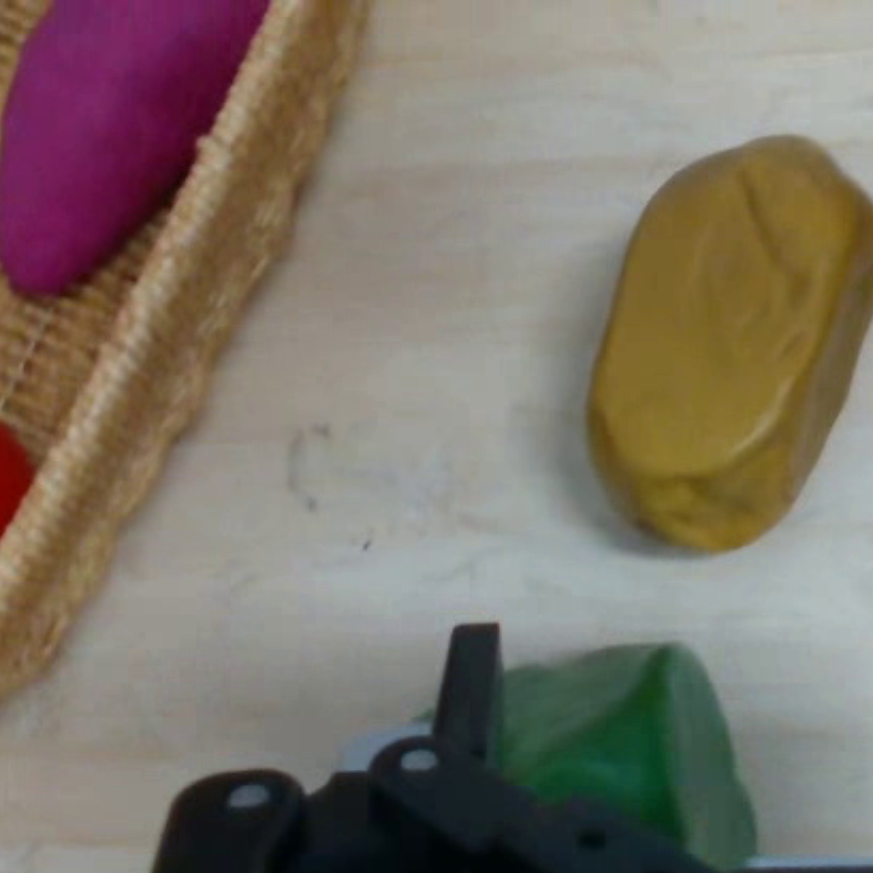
Q: Measure the potato seen at [758, 250] for me, longest side.
A: Approx. 9.1 centimetres.
Q: Measure the straight-line distance from the wicker basket seen at [94, 372] to the potato seen at [758, 250].
A: Approx. 13.6 centimetres.
Q: Please report the distance between the lens and the potato seen at [758, 250].
A: Approx. 26.8 centimetres.
